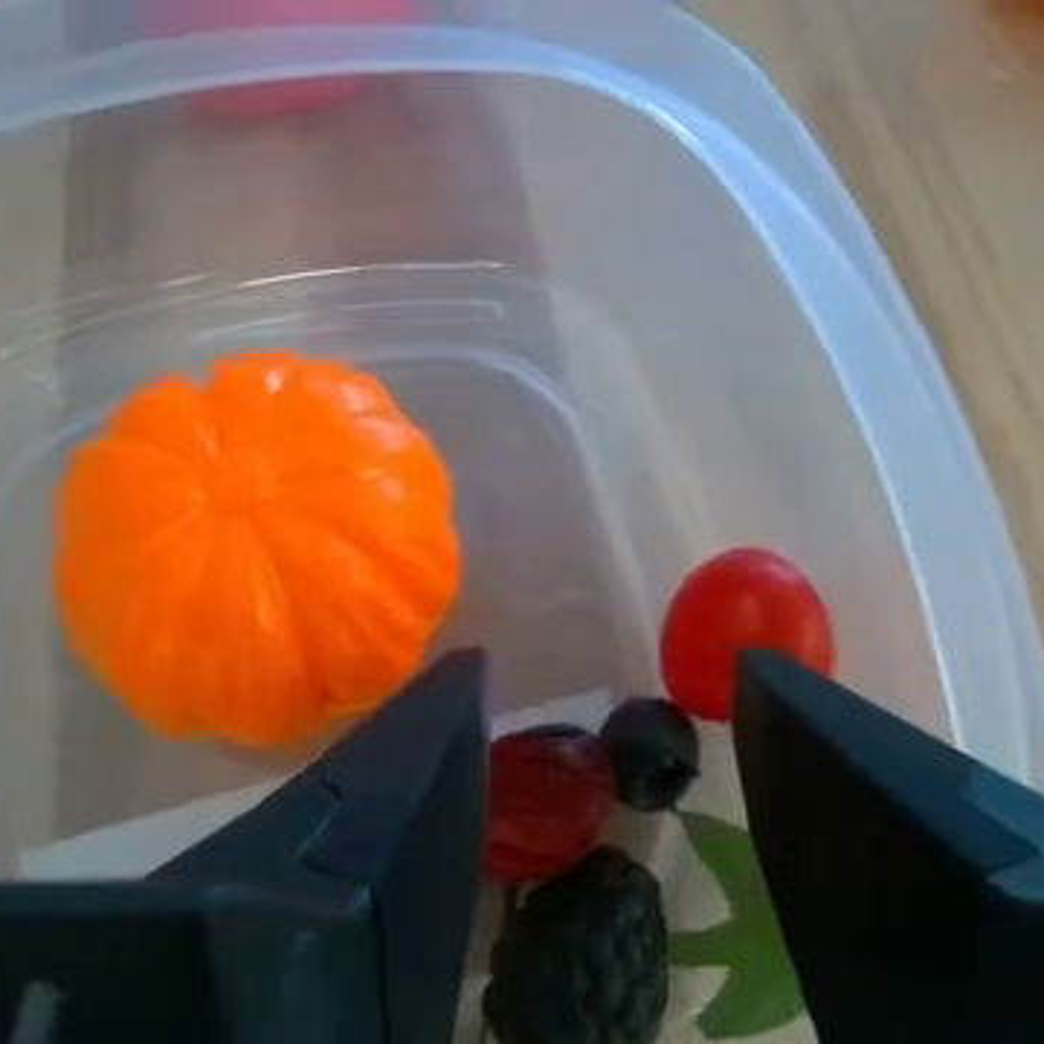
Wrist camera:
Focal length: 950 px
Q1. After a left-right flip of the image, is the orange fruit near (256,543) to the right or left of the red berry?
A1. Right.

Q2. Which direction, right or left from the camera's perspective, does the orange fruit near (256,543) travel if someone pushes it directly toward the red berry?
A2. Right.

